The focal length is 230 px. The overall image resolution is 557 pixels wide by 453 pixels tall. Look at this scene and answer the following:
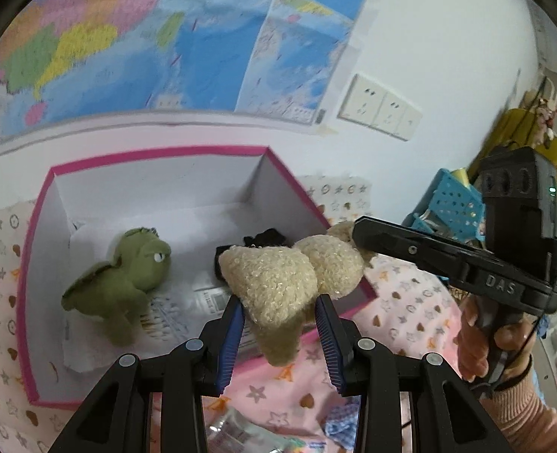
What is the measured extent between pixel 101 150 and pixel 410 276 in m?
0.535

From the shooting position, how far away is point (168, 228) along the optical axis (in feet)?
0.945

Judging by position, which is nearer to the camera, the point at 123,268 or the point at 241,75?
the point at 123,268

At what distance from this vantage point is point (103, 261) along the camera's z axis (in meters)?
0.220

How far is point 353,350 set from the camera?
0.232 feet

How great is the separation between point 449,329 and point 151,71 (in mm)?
594

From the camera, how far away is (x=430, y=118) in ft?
1.455

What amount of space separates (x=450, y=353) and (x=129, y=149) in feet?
1.919

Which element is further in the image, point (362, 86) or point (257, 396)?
point (362, 86)

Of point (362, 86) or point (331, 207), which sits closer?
point (362, 86)

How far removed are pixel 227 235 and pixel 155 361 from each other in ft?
0.840

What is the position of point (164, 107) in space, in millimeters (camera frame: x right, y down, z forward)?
(-136, -145, 229)

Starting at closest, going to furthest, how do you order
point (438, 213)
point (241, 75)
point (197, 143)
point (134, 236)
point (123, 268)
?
point (123, 268) < point (134, 236) < point (241, 75) < point (197, 143) < point (438, 213)

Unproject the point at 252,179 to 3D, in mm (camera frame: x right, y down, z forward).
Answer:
(-39, -70, 339)

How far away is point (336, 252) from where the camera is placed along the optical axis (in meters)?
0.137

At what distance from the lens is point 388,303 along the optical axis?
321 millimetres

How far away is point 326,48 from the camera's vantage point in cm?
25.1

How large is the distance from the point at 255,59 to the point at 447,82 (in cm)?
48.4

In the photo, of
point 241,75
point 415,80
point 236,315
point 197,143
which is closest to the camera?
point 236,315

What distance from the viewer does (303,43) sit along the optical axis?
0.773ft

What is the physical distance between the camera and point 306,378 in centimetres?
21.0

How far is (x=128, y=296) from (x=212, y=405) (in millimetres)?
127

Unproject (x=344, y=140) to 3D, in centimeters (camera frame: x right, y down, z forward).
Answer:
(12.3, -16.1, 39.9)
